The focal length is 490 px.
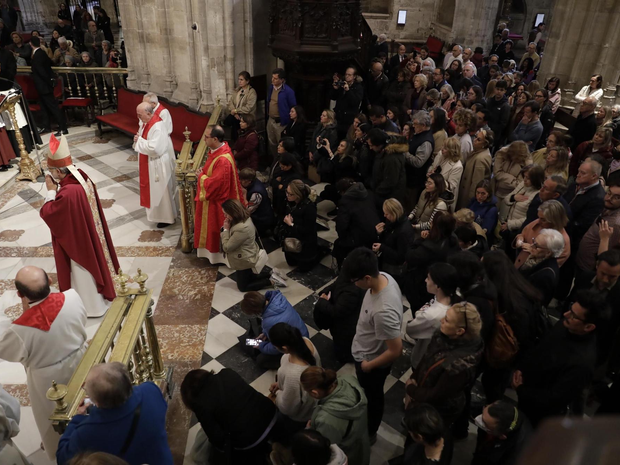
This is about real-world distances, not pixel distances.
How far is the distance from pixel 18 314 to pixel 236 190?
252 centimetres

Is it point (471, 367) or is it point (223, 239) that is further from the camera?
point (223, 239)

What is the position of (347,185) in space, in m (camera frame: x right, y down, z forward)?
(0.41, -0.52, 5.41)

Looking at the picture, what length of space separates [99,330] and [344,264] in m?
1.68

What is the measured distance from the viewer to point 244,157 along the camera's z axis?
22.6 ft

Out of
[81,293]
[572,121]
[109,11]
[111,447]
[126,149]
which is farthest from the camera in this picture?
[109,11]

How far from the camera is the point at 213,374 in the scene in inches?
125

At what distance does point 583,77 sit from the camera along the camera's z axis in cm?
939

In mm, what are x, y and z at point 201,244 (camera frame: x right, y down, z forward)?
(-1250, 136, 5727)

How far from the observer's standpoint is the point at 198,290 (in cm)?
539

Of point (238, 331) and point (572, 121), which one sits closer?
point (238, 331)

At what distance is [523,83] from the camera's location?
7.74 m

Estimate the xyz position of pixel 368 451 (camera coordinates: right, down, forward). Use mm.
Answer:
(362, 1351, 3038)

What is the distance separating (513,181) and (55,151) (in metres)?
4.52

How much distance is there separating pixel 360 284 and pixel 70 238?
9.24 ft

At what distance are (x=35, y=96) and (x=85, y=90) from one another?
3.11ft

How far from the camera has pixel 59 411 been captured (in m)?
2.80

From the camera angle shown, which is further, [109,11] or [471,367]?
[109,11]

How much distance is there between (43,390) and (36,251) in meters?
3.18

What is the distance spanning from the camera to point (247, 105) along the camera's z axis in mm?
7571

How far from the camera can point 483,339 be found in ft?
10.3

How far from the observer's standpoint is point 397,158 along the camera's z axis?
17.8 feet

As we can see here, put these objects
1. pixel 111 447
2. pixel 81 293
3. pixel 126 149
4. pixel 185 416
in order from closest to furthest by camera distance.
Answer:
pixel 111 447 → pixel 185 416 → pixel 81 293 → pixel 126 149
